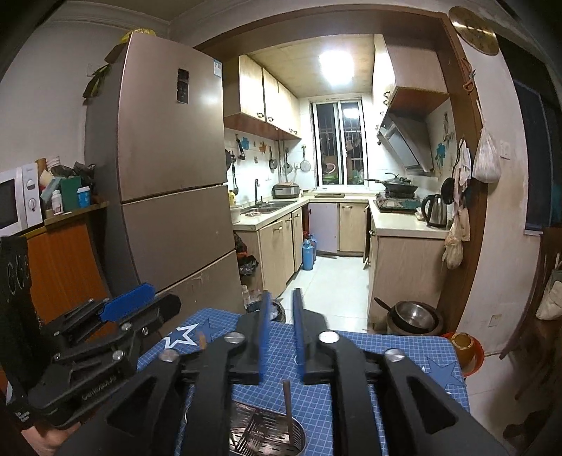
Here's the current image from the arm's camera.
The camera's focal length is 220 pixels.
How far is the point at x=307, y=278 to the hood at x=407, y=147 (m)? -> 1.71 m
which is nearer, the hood at x=407, y=147 or the point at x=267, y=305 -> the point at x=267, y=305
Estimate the real-world distance between the point at x=232, y=135 and the point at x=317, y=374. In m, please. -> 2.33 m
Estimate how far the point at x=301, y=123 lies from the point at x=267, y=305 in the physical scene. In m, please. -> 3.28 m
Can you tell me whether the point at x=301, y=123 or the point at x=307, y=278 is closer to the camera? -> the point at x=307, y=278
What is the distance between the camera and the point at x=232, y=135 (m)? -> 2.04 m
Give the depth of the point at x=377, y=108 relative to the camera. In m, please. -> 1.96 m
Work out how far the point at x=377, y=108 is from the point at x=419, y=329. In m, please. -> 2.26 m
